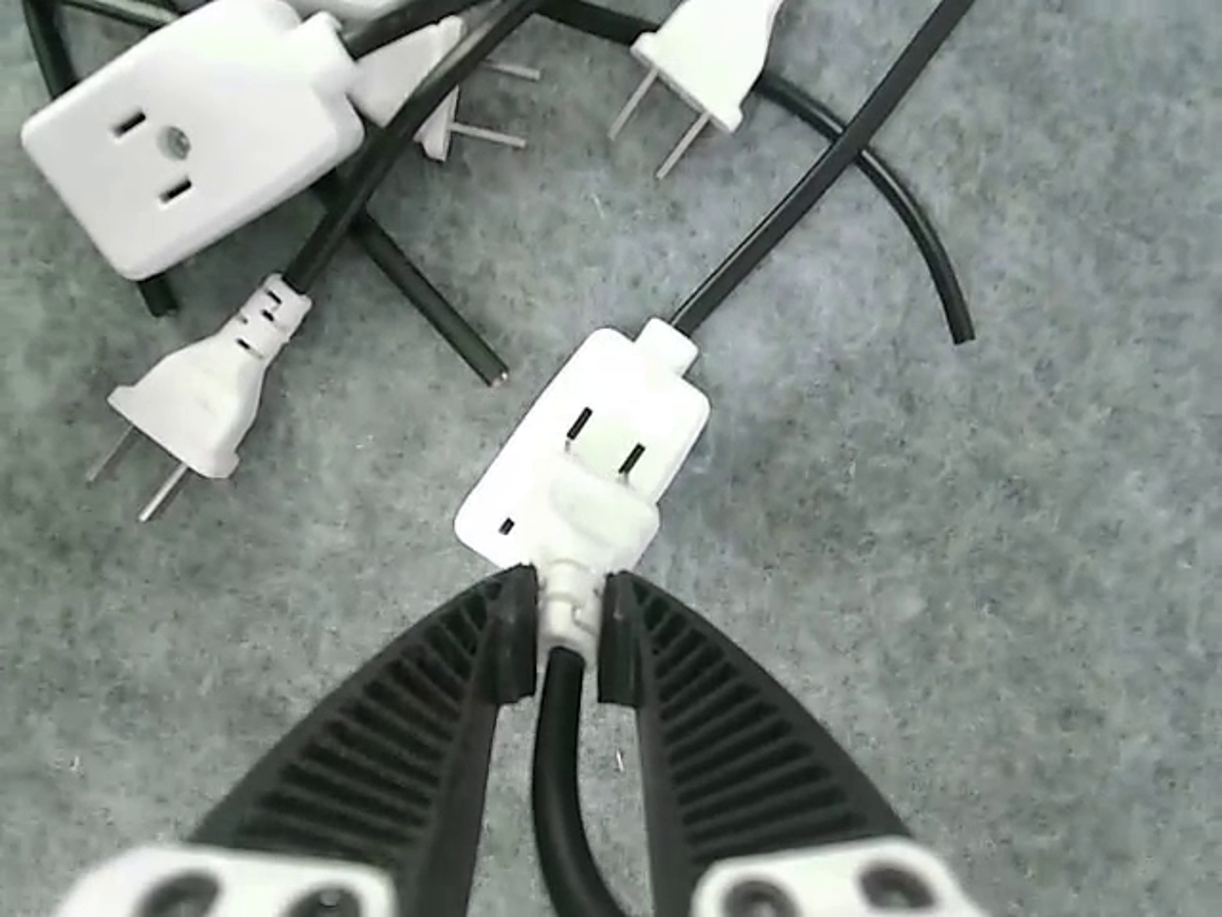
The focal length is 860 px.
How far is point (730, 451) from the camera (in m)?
0.183
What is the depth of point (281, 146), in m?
0.143
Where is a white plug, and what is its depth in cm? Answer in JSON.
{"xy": [575, 486], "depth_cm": 15.9}
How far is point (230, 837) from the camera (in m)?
0.078
